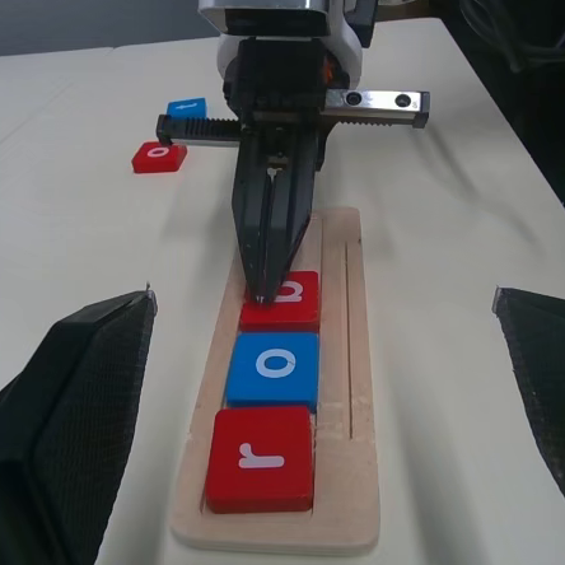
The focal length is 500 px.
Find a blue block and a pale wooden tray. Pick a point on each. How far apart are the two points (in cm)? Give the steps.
Blue block: pixel (274, 364), depth ~ 17.2 cm
Pale wooden tray: pixel (341, 526), depth ~ 13.3 cm
Gap across the image ~ 4.0 cm
Depth gap = 17.2 - 13.3 = 3.9 cm
Straight-line distance = sqrt(gap across the image**2 + depth gap**2) = sqrt(4.0**2 + 3.9**2) = 5.6 cm
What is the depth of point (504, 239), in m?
0.24
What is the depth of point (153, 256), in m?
0.25
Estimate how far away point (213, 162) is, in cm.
33.1
